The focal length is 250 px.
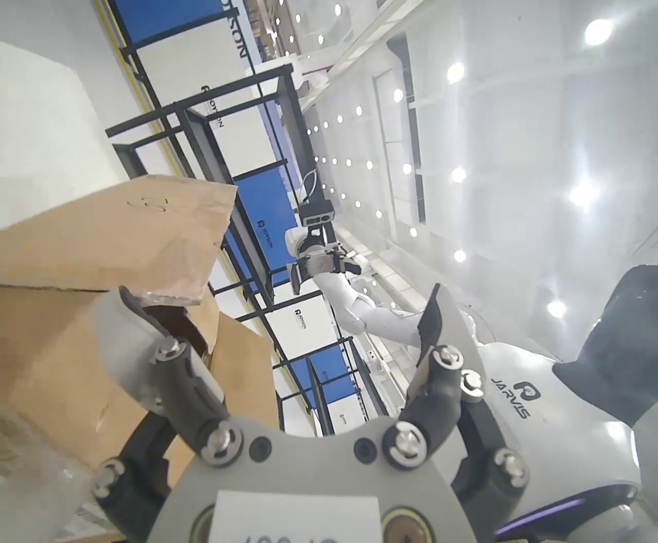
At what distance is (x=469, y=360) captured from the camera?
8.7 centimetres

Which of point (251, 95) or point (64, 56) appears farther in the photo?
point (251, 95)

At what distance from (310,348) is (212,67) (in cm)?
369.5

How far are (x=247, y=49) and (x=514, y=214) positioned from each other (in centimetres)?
495.7

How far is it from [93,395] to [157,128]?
9.969 ft

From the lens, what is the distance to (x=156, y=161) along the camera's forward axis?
7.225 ft

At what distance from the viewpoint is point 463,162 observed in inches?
185.35

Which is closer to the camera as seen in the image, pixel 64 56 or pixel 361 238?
pixel 64 56

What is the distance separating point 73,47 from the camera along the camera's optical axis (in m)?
1.382

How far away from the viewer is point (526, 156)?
3895 millimetres

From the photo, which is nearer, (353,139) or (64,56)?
(64,56)

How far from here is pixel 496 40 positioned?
349.6 cm

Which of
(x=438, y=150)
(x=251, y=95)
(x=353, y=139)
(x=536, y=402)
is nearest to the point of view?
(x=536, y=402)

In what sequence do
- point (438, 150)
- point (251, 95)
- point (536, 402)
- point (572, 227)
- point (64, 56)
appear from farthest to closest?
point (438, 150)
point (572, 227)
point (251, 95)
point (64, 56)
point (536, 402)

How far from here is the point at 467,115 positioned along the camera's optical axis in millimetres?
4313

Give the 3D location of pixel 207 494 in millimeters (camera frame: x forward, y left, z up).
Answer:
(48, 22, -45)

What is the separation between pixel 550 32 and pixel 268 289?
5.393m

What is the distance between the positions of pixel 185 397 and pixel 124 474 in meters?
0.030

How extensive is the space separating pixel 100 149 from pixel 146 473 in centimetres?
67.1

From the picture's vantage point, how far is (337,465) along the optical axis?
5.3 centimetres

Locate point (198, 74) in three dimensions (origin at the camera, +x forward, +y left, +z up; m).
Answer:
(2.281, 1.128, 1.963)

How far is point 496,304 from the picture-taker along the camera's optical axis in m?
5.179

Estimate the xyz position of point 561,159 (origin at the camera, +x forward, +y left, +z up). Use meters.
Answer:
(3.581, -3.888, 1.841)
